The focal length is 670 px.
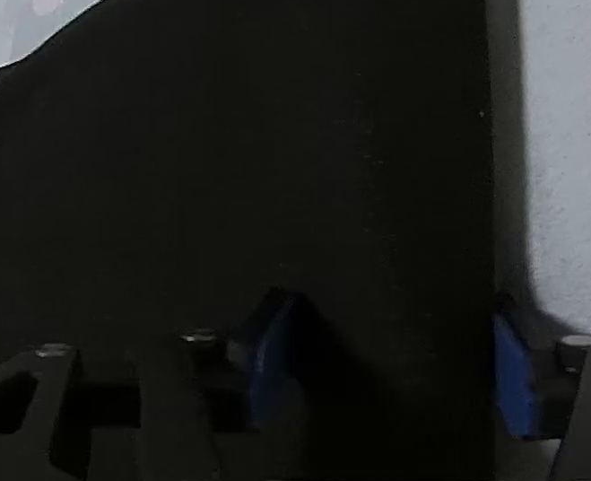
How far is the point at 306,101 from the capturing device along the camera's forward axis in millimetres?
150

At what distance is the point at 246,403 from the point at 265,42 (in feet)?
0.310

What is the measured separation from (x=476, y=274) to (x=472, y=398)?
25 mm

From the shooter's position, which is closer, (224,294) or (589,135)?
(589,135)

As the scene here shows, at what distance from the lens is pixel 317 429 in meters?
0.147

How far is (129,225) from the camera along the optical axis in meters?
0.193

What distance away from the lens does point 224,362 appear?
4.01 inches

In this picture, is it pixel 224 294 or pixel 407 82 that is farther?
pixel 224 294

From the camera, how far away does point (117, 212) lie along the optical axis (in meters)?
0.196

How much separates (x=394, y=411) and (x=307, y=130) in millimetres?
64

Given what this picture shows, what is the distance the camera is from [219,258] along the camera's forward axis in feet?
0.547

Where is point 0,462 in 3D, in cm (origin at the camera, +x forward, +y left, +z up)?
(6.5, 3.2, -2.4)

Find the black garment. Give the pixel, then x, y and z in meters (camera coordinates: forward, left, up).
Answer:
(225, 128), at (0.166, 0.018, 0.027)

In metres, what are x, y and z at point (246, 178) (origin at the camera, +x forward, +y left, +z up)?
(0.161, 0.012, 0.015)

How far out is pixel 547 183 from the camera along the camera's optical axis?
5.89 inches

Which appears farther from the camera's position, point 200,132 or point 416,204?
point 200,132

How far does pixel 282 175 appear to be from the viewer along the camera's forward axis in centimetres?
15.4

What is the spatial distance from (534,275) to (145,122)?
0.114 metres
